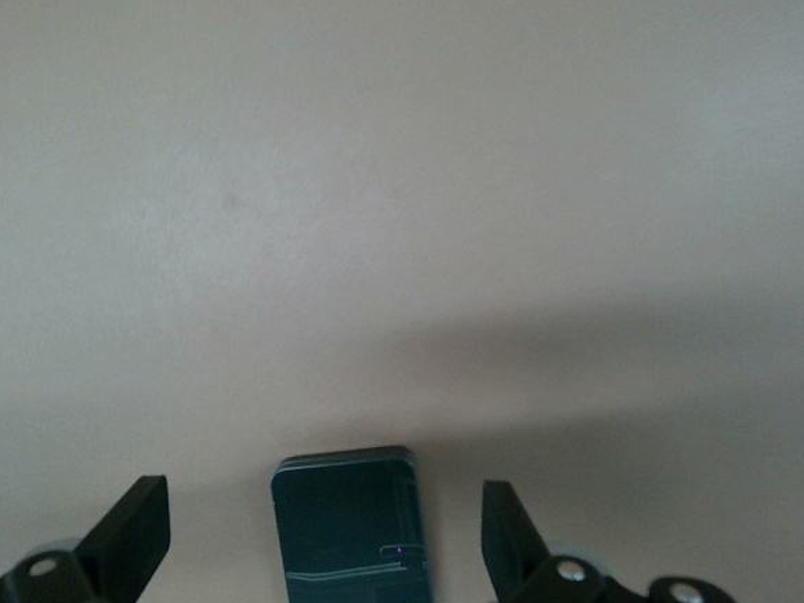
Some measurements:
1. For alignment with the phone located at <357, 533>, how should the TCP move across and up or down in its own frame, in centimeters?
right by 0.8 centimeters, then down by 6.4 centimeters
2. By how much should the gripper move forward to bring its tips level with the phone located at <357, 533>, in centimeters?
8.7 centimeters
